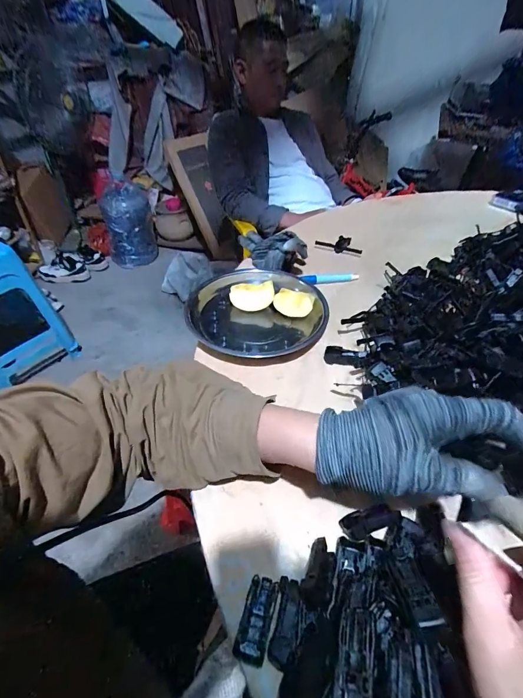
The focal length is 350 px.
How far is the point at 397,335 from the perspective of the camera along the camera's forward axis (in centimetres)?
37.7

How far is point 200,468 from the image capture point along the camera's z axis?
283 mm

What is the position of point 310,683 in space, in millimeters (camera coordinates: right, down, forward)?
(29, 196, 204)

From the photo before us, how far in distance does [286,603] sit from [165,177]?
8.715 ft

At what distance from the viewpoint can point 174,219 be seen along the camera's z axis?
244.0 centimetres

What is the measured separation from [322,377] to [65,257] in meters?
2.292

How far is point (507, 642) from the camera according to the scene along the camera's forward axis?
0.155m

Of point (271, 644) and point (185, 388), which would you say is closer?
point (271, 644)

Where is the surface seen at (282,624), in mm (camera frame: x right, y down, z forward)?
(14, 180, 228)

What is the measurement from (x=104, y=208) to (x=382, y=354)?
7.403 feet

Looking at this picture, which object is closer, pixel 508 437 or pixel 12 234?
pixel 508 437

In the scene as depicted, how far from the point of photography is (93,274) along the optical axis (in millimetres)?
2227

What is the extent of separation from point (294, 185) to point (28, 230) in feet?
5.702

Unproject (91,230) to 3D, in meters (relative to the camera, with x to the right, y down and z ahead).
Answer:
(-1.257, -0.878, 2.572)

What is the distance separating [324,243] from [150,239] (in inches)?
79.29

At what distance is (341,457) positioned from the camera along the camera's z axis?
0.779 feet

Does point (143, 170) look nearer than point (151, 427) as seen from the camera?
No

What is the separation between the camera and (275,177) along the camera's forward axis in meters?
1.299

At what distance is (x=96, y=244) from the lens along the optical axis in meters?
2.569

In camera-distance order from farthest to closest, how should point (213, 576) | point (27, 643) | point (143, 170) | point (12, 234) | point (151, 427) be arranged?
point (143, 170), point (12, 234), point (27, 643), point (151, 427), point (213, 576)

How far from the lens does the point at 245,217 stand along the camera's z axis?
1.284 m

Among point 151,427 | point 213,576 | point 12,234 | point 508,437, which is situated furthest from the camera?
point 12,234

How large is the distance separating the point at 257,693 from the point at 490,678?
13.9cm
